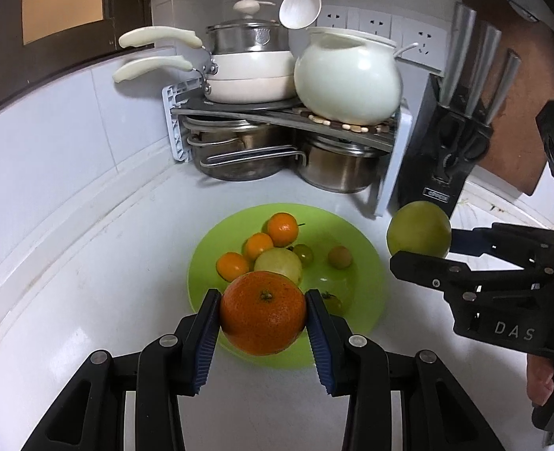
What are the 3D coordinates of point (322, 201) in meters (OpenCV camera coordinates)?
(0.073, -0.039, 0.388)

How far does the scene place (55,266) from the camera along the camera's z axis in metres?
0.256

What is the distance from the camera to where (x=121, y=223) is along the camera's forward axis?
333 millimetres

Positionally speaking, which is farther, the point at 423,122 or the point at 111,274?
the point at 423,122

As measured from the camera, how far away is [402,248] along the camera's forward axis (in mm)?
143

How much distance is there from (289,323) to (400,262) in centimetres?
8.5

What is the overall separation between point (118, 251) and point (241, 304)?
28.3 cm

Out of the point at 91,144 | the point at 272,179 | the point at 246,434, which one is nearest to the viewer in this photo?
the point at 246,434

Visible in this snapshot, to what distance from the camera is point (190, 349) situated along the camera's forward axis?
2.67 inches

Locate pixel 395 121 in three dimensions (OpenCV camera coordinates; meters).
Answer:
(0.181, -0.157, 0.314)

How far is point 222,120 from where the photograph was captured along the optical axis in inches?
13.59

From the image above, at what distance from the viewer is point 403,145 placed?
25.7 cm

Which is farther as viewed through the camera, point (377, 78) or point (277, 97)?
point (277, 97)

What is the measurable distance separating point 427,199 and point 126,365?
379 mm

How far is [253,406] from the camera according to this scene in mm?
169

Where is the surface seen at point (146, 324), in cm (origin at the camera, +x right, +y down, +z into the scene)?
(-13.9, 10.6, 21.8)

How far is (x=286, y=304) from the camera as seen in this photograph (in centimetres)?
9.9

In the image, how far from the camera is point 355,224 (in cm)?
35.0

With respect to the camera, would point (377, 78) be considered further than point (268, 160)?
No

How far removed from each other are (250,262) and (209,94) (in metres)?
0.283

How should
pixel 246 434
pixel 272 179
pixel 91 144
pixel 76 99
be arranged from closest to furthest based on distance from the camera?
pixel 246 434
pixel 76 99
pixel 91 144
pixel 272 179

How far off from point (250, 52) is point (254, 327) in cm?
36.9

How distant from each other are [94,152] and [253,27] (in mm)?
322
